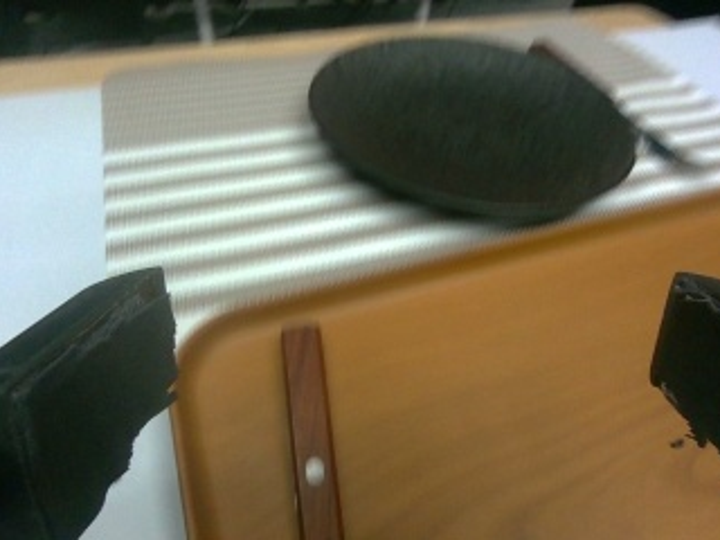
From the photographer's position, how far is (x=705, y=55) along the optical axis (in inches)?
17.66

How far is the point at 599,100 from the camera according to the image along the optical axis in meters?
0.335

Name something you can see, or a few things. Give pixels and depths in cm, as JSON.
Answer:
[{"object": "knife handle", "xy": [311, 439], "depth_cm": 17.2}]

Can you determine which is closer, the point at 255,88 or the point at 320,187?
the point at 320,187

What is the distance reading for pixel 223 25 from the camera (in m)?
1.847

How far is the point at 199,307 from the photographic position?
0.222 metres

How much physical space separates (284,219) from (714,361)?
0.711ft

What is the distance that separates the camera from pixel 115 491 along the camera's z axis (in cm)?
16.7

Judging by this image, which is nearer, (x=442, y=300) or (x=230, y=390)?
(x=230, y=390)

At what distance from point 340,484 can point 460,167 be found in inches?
7.60

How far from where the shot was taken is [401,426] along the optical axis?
186 millimetres

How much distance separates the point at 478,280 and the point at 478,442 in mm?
82

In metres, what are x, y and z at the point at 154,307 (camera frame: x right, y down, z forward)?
(-0.034, 0.006, 0.081)

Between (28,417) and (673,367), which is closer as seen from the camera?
(28,417)

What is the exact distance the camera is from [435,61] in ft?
1.195

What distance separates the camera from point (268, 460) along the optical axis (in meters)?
0.174

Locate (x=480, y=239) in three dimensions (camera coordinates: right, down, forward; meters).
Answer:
(0.065, -0.016, 0.261)

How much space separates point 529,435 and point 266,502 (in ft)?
0.330
